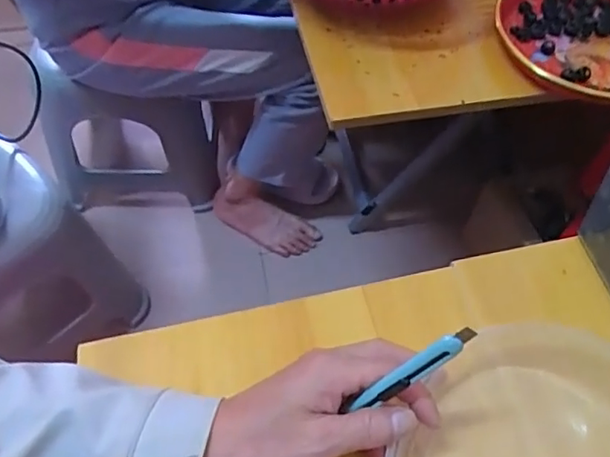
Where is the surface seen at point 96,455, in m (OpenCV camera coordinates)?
(-0.114, 0.124, 0.317)

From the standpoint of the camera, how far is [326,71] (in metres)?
0.687

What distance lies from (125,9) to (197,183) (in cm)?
42.7

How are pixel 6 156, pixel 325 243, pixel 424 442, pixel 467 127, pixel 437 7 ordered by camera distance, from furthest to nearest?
pixel 325 243 → pixel 467 127 → pixel 6 156 → pixel 437 7 → pixel 424 442

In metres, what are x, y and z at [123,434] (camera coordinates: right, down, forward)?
(-0.100, 0.114, 0.322)

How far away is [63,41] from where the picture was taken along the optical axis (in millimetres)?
752

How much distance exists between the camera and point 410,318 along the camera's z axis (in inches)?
17.87

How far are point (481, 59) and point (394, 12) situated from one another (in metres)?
0.131

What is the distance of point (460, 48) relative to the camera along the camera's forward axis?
0.639 metres

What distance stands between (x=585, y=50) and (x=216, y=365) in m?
0.543

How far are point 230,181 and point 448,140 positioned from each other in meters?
0.410

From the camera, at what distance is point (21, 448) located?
0.318 meters

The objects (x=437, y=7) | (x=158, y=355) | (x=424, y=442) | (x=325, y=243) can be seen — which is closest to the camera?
(x=424, y=442)

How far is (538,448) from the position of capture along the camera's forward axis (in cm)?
38.1

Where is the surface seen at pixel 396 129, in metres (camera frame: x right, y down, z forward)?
(0.179, -0.193, 1.070)

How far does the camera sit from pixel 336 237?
3.507 feet

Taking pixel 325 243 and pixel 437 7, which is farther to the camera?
pixel 325 243

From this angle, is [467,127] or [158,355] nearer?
[158,355]

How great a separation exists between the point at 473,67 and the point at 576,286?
0.313m

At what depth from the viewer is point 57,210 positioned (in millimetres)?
765

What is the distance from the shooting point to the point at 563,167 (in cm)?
95.3

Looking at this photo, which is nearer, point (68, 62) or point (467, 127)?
point (68, 62)

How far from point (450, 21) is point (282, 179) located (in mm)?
402
